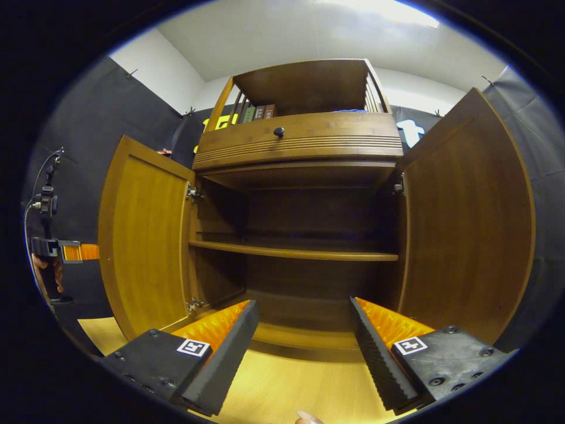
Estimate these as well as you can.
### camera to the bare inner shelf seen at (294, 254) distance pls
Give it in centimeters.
Roughly 41.2 cm

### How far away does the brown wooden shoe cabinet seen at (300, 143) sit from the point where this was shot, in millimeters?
Roughly 421 mm

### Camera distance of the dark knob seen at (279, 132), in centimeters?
Roughly 42.5 cm

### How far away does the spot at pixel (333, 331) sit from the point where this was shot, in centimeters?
Roughly 47.3 cm

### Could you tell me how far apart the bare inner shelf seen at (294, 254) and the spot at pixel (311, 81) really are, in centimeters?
Roughly 80.8 cm

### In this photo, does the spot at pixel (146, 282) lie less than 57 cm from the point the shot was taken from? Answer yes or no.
Yes

